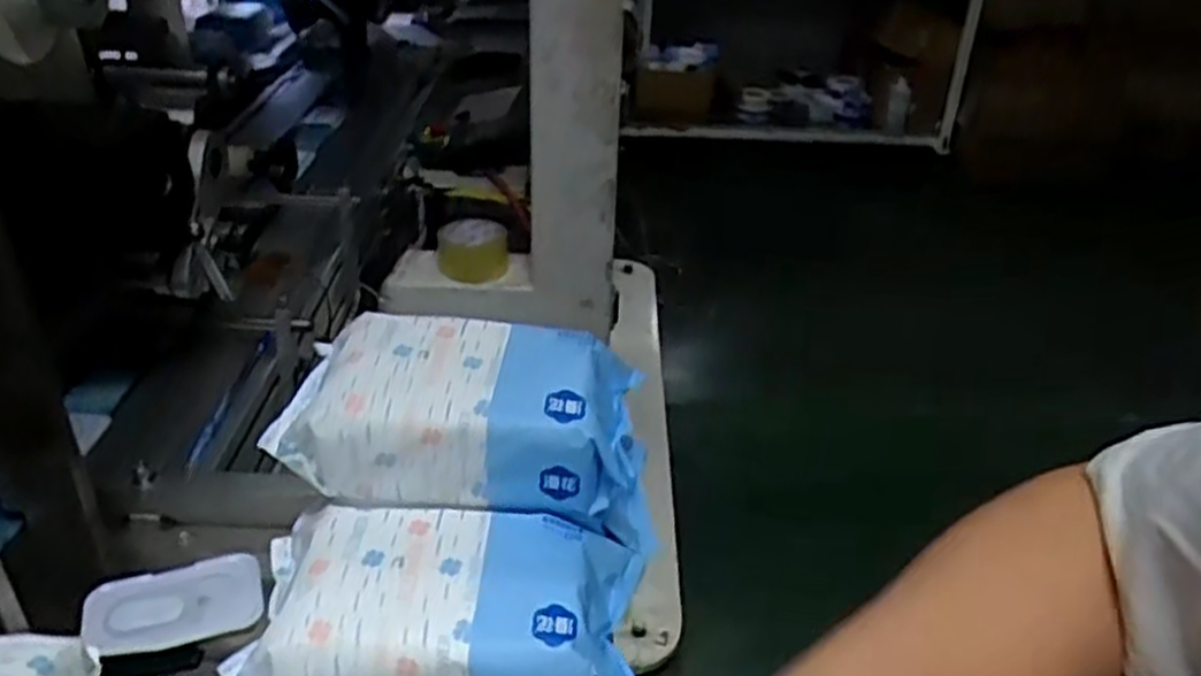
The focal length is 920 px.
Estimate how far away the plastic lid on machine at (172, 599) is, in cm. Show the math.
Opposite edges: (80, 629), (262, 587)
Real span ~ 11.3 cm
Span in the image = sqrt((262 - 80)**2 + (629 - 587)**2) = 187 px
Distance from the camera = focal length * real span / span in the image = 920 * 11.3 / 187 = 55.6 cm
